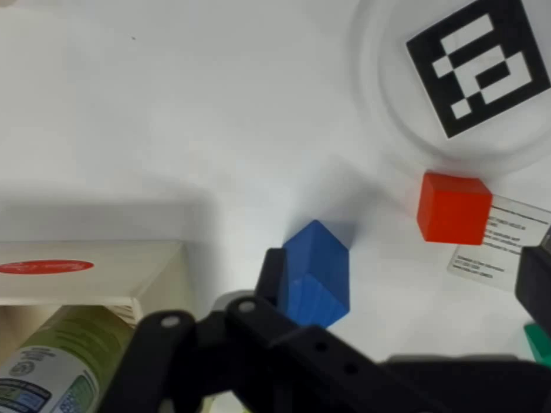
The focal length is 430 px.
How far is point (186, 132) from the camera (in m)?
0.237
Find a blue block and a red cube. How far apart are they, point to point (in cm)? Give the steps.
Blue block: at (317, 273), depth ≈ 20.8 cm
Red cube: at (454, 211), depth ≈ 21.3 cm
Difference across the image ≈ 7.4 cm
Depth difference = 21.3 - 20.8 = 0.5 cm
Straight-line distance = √(difference across the image² + depth difference²) = √(7.4² + 0.5²) = 7.4 cm
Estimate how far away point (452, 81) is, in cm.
21.6
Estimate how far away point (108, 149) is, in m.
0.244
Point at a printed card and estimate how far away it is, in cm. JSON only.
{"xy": [499, 240], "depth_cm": 25.0}
